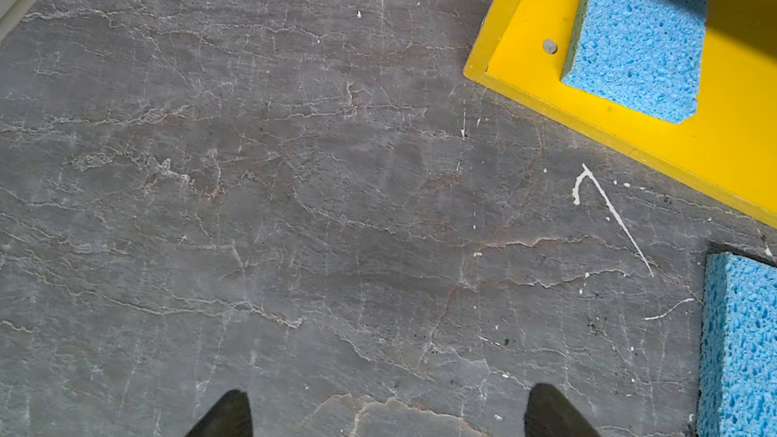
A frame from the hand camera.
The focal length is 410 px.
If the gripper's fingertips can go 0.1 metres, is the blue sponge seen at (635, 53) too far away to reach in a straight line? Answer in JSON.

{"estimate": true}

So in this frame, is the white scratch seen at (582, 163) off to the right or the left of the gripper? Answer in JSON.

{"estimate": "right"}

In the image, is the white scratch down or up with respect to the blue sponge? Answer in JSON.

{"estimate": "down"}

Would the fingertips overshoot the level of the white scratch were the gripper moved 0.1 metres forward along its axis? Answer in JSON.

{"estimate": false}

